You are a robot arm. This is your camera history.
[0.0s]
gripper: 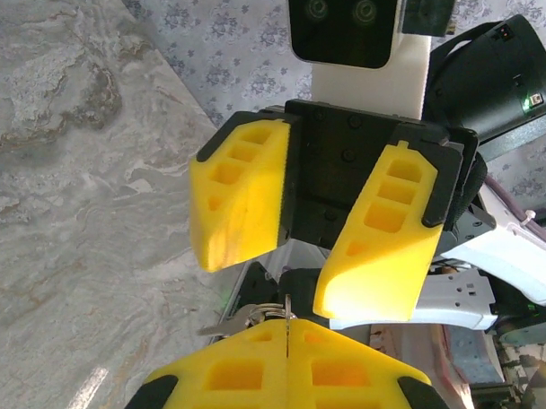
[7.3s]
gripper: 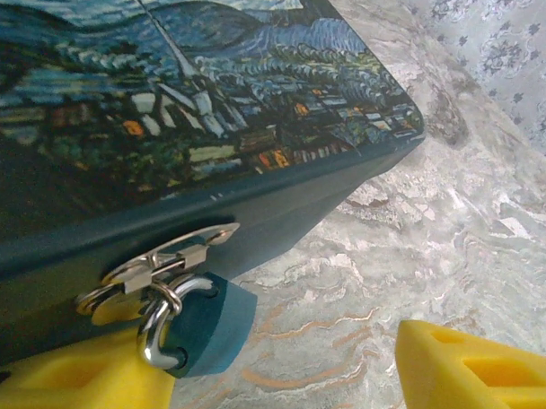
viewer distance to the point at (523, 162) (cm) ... 37.4
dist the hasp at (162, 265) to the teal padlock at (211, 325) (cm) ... 2.1
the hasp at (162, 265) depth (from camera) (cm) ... 5.8
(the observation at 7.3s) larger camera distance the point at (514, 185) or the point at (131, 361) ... point at (514, 185)
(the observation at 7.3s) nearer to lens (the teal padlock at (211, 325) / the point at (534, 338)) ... teal padlock at (211, 325)
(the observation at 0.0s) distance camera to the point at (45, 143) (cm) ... 37.8
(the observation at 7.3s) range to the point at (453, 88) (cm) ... 39.7
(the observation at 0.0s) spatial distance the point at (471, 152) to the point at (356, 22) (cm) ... 7.0
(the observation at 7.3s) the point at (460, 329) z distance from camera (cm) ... 17.5
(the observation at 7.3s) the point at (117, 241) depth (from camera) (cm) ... 4.4
